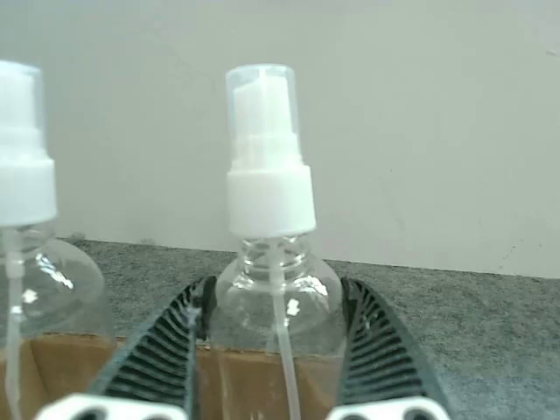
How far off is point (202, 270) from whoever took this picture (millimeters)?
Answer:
About 296 mm.
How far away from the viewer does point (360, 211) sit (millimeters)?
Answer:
About 299 mm.
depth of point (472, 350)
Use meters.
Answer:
About 0.219 m.
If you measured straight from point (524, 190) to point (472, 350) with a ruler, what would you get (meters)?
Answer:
About 0.123 m.
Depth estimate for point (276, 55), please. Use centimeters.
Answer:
About 27.0 cm.
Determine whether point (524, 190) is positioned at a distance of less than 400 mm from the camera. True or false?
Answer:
True.
